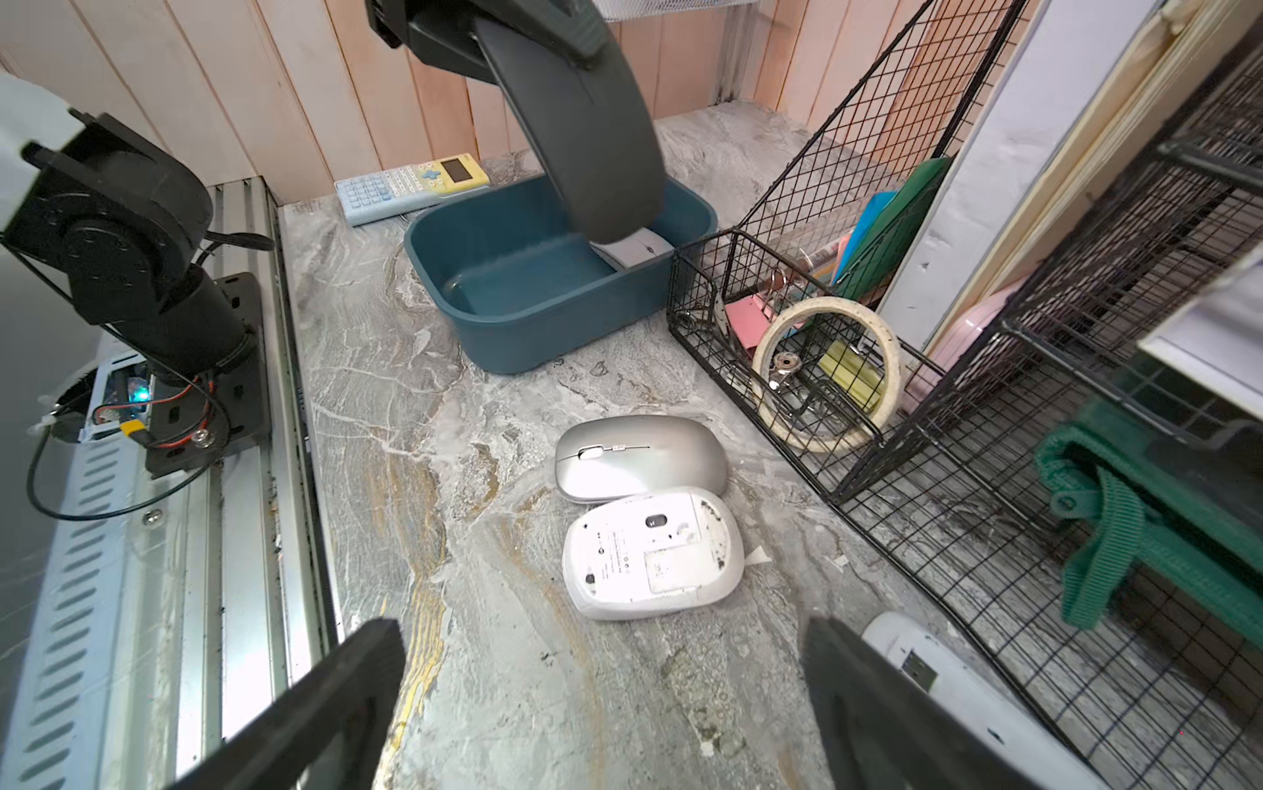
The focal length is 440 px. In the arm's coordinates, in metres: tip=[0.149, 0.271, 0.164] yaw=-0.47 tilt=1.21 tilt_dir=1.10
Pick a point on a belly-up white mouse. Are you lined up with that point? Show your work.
Belly-up white mouse: pixel (651, 557)
Spot straight below the gripper: (610, 743)
Gap right in the image ≈ 0.021 m
Gap up in the image ≈ 0.073 m
Image right, in the arm's axes = (cos(yaw), sin(yaw)) = (cos(-0.47), sin(-0.47)) = (0.892, -0.453)
Image up, in the arm's axes = (-sin(yaw), cos(yaw)) = (0.453, 0.892)
Move = gap right * image right + gap up * image up = 0.021 * (0.892, -0.453) + 0.073 * (0.453, 0.892) = (0.052, 0.056) m
Target = tip + move = (0.149, 0.271) + (0.052, 0.056) = (0.201, 0.327) m
Length of the move = sqrt(0.052^2 + 0.056^2) = 0.076 m
Lined up (within 0.02 m)? 0.076 >= 0.02, so no
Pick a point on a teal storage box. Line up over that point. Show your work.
Teal storage box: pixel (506, 239)
Spot straight below the gripper: (610, 743)
Gap right in the image ≈ -0.101 m
Gap up in the image ≈ 0.358 m
Image right, in the arm's axes = (cos(yaw), sin(yaw)) = (cos(-0.47), sin(-0.47)) = (0.892, -0.453)
Image up, in the arm's axes = (-sin(yaw), cos(yaw)) = (0.453, 0.892)
Move = gap right * image right + gap up * image up = -0.101 * (0.892, -0.453) + 0.358 * (0.453, 0.892) = (0.072, 0.365) m
Target = tip + move = (0.149, 0.271) + (0.072, 0.365) = (0.221, 0.636) m
Length of the move = sqrt(0.072^2 + 0.365^2) = 0.372 m
Lined up before moving (within 0.02 m)? 0.372 >= 0.02, so no
